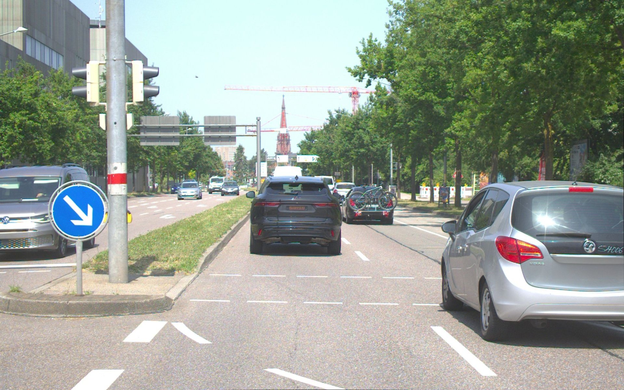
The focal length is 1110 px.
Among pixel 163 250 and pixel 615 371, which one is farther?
pixel 163 250

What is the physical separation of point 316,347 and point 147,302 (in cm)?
277

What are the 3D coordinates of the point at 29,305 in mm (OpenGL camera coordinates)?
(-3052, -1235, -12111)

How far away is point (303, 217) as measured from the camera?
22.0m

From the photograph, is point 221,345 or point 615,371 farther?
point 221,345

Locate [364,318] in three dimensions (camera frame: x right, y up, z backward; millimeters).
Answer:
(620, -1436, -12603)

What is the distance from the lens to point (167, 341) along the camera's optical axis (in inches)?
413

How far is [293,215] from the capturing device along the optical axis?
22.2 metres

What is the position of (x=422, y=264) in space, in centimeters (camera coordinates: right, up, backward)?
(209, -136, -2080)

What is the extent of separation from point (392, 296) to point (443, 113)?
139 feet

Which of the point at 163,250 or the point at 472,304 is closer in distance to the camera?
the point at 472,304

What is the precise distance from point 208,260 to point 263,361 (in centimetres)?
968

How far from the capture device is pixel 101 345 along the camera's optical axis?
1002 centimetres

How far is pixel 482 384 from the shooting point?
8513 mm

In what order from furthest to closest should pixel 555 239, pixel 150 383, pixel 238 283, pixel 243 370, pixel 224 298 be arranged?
pixel 238 283
pixel 224 298
pixel 555 239
pixel 243 370
pixel 150 383

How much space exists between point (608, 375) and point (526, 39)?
881 inches

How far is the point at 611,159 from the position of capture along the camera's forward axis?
51379 millimetres

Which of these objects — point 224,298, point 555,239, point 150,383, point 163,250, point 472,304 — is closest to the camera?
point 150,383

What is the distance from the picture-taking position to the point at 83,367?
8.90 metres

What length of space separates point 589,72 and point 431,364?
26.3m

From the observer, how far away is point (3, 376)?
8490 millimetres

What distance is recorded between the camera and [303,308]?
13358 millimetres

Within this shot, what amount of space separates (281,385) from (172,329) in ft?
10.2
